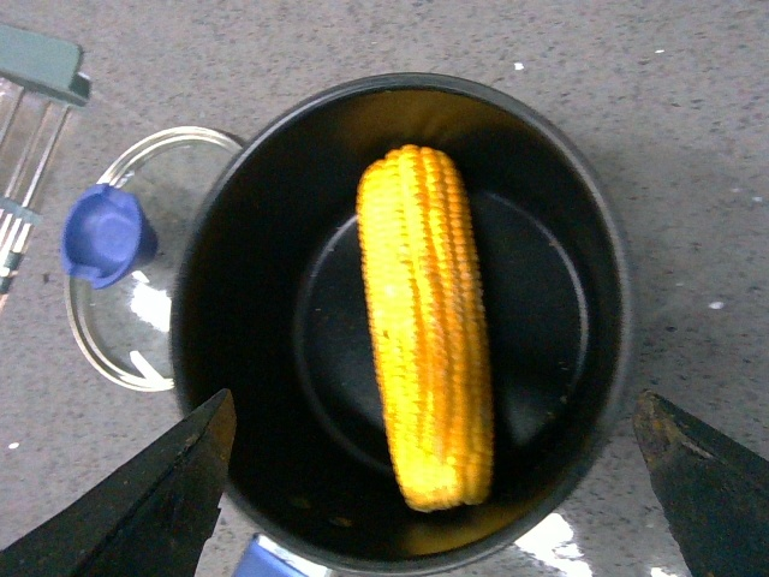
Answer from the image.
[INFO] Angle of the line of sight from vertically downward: 23°
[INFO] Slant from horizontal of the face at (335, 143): 86°
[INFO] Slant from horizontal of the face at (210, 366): 83°
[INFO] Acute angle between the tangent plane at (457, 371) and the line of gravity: 61°
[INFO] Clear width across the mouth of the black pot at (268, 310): 6.6 inches
